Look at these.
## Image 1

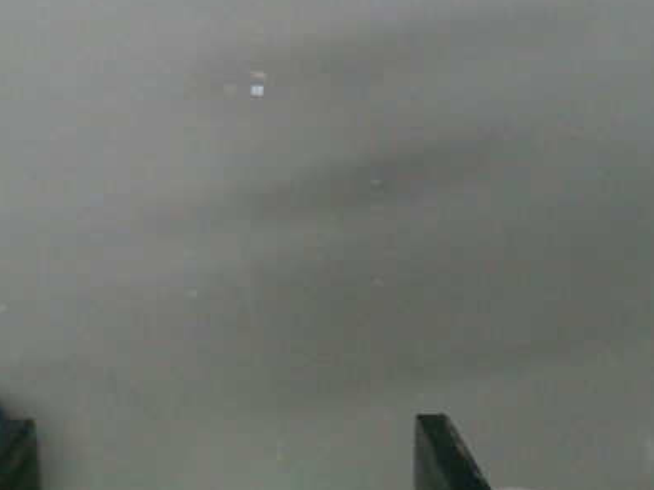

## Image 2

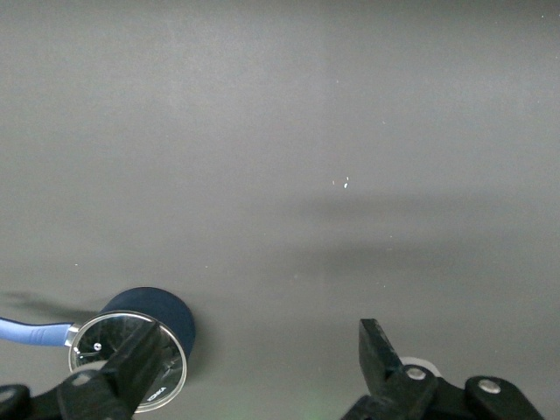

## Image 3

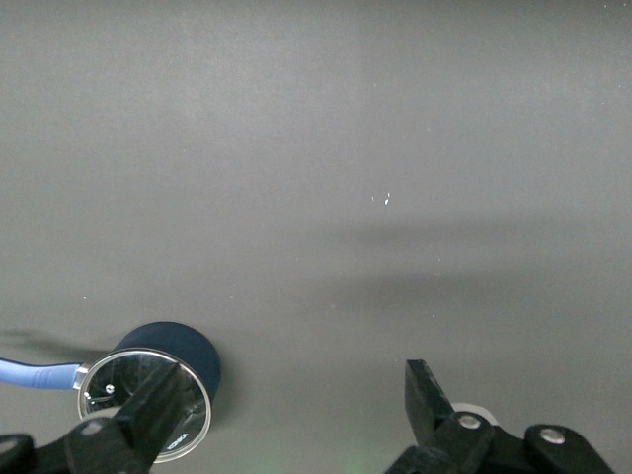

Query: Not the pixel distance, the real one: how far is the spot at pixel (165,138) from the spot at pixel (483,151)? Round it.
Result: Roughly 41 cm
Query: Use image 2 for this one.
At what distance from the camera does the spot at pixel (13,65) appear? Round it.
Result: Roughly 47 cm
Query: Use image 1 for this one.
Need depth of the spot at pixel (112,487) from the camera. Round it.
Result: Roughly 57 cm
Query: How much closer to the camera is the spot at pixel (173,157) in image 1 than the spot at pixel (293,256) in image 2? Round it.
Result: 10 cm
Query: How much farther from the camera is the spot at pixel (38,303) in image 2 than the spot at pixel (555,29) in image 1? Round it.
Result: 10 cm
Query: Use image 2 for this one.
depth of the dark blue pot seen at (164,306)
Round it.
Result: Roughly 52 cm
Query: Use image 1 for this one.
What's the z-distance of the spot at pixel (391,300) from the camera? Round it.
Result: Roughly 54 cm
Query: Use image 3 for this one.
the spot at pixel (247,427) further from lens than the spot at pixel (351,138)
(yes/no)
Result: Yes
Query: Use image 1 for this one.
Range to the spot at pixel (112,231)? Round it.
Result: Roughly 46 cm
